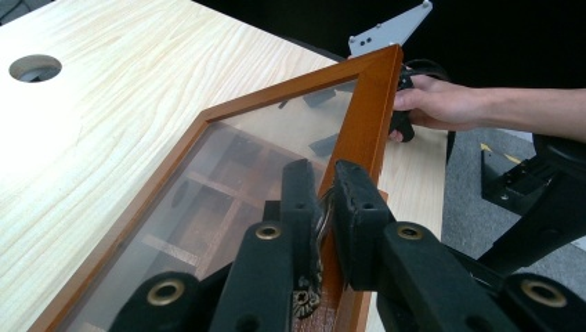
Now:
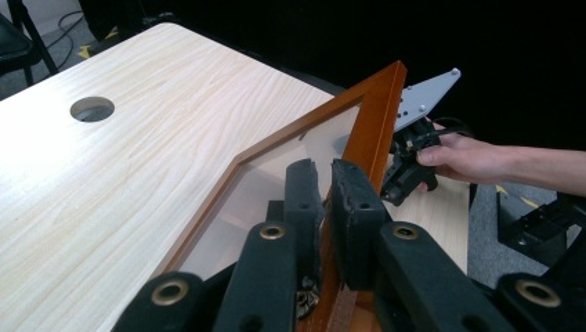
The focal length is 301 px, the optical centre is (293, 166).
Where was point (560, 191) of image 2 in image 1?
[535, 133]
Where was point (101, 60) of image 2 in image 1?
[45, 14]
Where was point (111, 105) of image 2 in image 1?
[57, 64]
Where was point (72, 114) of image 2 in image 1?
[12, 74]
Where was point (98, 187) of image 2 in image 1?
[47, 150]
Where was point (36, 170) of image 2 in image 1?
out of view
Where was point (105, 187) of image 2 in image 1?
[55, 150]
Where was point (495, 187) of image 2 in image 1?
[479, 144]
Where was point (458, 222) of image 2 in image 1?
[434, 172]
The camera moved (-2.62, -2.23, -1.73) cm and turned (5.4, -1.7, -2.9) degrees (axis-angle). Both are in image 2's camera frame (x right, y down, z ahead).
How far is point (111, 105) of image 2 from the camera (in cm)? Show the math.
Same point in image 1: (57, 64)
Lens distortion: small
Corrected for the turn = (57, 64) rotated by (-5.4, 1.7, 2.9) degrees = (82, 86)
Disparity in x = 82 - 111 = -29 px
Pixels from centre = 82 - 293 = -211 px
Depth = (focal length × move right - pixels from centre × move ahead) / disparity = (301 × (-2.62) - (-211) × (-1.73)) / (-29) = (-788.62 - 365.03) / (-29) = -1153.65 / (-29) = 39.8 cm
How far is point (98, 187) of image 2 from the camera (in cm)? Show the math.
Same point in image 1: (47, 150)
Lens distortion: small
Corrected for the turn = (47, 150) rotated by (-5.4, 1.7, 2.9) degrees = (62, 167)
Disparity in x = 62 - 98 = -36 px
Pixels from centre = 62 - 293 = -231 px
Depth = (focal length × move right - pixels from centre × move ahead) / disparity = (301 × (-2.62) - (-231) × (-1.73)) / (-36) = (-788.62 - 399.63) / (-36) = -1188.25 / (-36) = 33.0 cm
